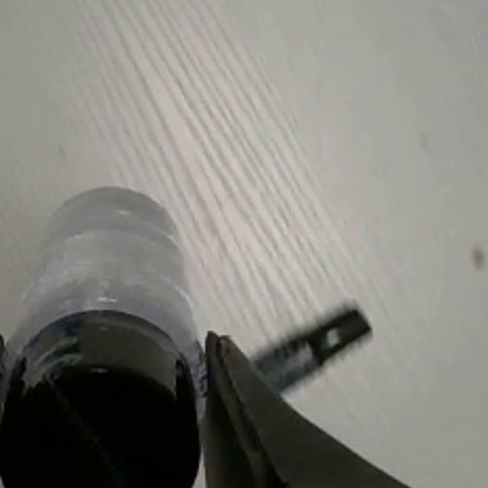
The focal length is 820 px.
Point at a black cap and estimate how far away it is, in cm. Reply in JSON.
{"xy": [101, 438], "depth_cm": 12.1}
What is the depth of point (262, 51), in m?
0.356
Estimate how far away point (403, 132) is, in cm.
35.3
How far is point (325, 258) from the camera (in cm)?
35.4
